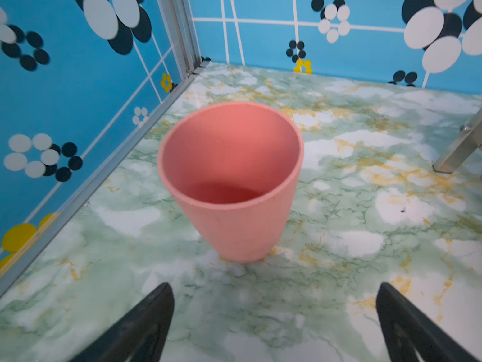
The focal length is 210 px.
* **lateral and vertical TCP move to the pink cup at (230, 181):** 34 millimetres left; 3 millimetres up
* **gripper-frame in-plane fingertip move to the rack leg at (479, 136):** 212 millimetres right; 26 millimetres up
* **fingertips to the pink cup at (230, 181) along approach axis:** 97 millimetres
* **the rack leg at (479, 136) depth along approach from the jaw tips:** 144 millimetres
